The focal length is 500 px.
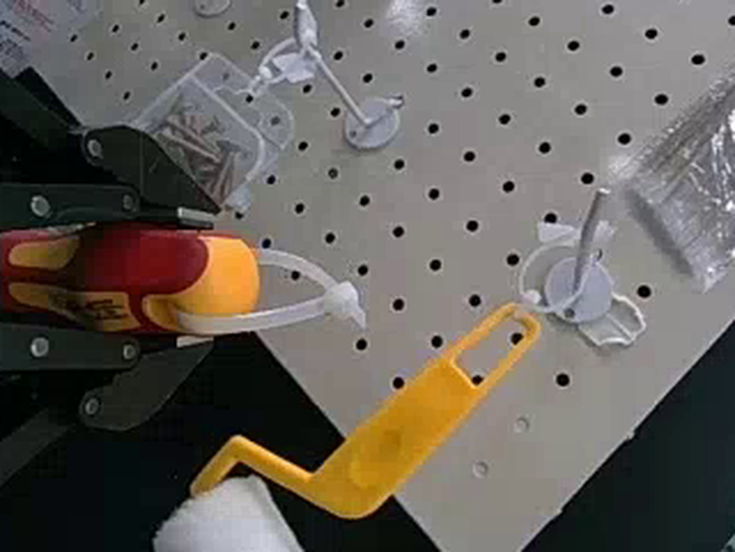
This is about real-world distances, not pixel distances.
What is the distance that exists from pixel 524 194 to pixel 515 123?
0.142 ft

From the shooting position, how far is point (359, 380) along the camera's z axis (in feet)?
0.88

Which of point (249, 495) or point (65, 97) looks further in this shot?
point (65, 97)

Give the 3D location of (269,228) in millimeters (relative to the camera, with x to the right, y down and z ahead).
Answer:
(-58, -28, 307)

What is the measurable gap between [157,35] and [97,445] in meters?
0.29

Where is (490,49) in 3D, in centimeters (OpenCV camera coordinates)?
(7.3, -13.4, 28.7)

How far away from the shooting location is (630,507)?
0.725ft

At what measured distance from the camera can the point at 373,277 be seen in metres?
0.28

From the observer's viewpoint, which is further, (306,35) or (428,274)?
(428,274)

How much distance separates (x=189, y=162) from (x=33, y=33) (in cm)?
19.1

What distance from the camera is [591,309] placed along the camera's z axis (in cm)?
23.2

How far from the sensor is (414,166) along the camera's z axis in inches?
11.24

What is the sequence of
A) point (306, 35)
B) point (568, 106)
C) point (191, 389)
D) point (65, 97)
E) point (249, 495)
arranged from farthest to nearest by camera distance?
1. point (65, 97)
2. point (191, 389)
3. point (568, 106)
4. point (306, 35)
5. point (249, 495)

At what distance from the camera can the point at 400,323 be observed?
26.7 centimetres

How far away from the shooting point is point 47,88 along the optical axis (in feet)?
1.36

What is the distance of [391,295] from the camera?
0.892 feet

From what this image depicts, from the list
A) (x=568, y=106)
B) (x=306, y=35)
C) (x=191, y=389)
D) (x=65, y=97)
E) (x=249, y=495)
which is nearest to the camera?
(x=249, y=495)

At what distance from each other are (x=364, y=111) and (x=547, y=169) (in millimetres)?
114

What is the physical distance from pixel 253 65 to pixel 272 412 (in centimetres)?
22.7

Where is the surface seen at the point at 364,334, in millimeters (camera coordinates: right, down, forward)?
(-1, 32, 272)

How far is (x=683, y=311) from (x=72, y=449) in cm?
36.9

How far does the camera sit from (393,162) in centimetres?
29.1

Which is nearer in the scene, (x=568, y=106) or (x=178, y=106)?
(x=178, y=106)
